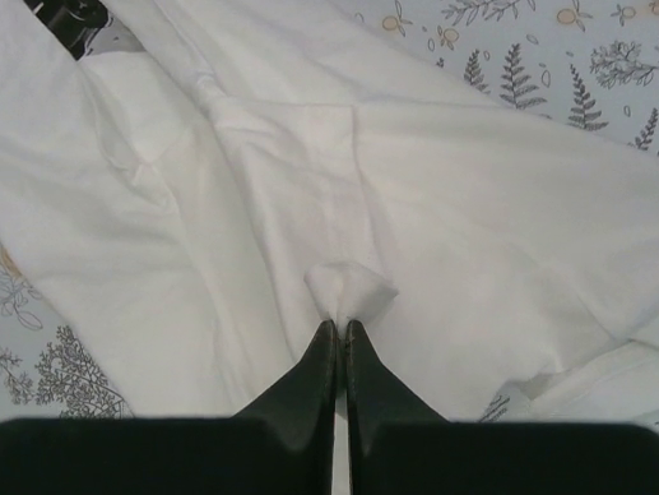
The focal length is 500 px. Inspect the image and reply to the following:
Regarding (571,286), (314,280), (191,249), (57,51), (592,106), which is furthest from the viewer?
(57,51)

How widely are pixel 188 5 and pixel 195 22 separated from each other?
0.012 meters

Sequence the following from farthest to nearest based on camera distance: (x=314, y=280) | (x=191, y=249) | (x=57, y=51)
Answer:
(x=57, y=51) → (x=191, y=249) → (x=314, y=280)

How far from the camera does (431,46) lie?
0.262m

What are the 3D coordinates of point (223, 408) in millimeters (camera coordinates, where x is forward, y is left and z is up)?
(254, 54, -82)

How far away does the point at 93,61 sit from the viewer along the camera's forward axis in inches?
12.75

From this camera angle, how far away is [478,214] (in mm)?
231

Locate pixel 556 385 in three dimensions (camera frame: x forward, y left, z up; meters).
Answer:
(0.210, -0.098, -0.060)

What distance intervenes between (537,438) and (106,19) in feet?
1.208

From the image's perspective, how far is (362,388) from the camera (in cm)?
9.2

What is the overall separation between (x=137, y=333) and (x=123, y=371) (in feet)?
0.072

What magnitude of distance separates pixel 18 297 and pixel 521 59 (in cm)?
31.5

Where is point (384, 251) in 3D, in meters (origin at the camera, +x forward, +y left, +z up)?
(0.231, -0.025, -0.002)

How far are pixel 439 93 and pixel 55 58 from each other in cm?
25.1

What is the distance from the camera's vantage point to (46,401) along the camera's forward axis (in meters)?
0.286

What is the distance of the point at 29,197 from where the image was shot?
0.317 m

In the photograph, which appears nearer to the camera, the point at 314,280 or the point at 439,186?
the point at 314,280

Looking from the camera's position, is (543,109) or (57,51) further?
(57,51)

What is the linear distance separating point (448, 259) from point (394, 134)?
0.066 meters

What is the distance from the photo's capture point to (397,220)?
0.237 m

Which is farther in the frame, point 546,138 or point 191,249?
point 191,249

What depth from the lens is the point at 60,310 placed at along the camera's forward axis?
0.966 feet

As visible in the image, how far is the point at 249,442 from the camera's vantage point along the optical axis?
0.034 m
